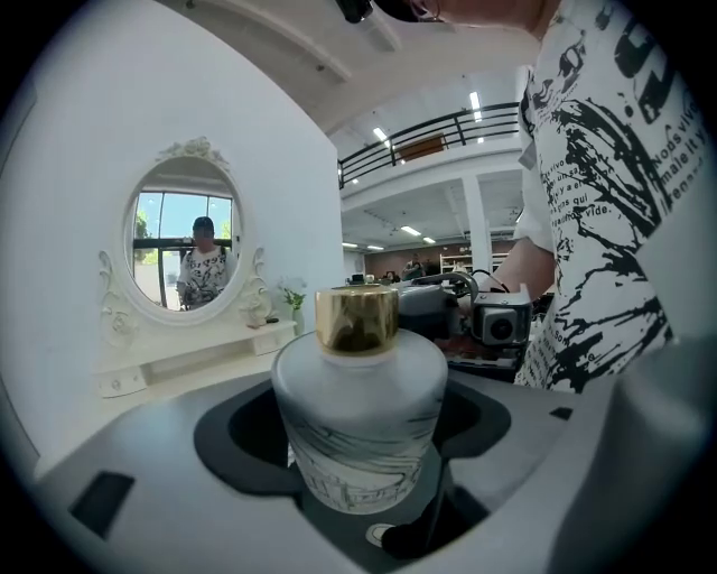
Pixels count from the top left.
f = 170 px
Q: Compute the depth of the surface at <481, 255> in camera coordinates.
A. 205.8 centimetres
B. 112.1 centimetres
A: A.
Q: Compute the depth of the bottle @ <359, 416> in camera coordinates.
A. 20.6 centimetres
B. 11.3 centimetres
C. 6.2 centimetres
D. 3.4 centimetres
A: C.
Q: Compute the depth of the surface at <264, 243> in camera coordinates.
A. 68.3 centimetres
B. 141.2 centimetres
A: A.
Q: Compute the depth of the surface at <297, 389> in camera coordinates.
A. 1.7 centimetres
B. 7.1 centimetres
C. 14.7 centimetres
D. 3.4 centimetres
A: B.
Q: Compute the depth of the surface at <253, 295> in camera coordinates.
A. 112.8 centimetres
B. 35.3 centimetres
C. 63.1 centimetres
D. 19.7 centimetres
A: C.
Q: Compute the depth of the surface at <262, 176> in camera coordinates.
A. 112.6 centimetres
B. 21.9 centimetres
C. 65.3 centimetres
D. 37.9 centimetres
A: C.
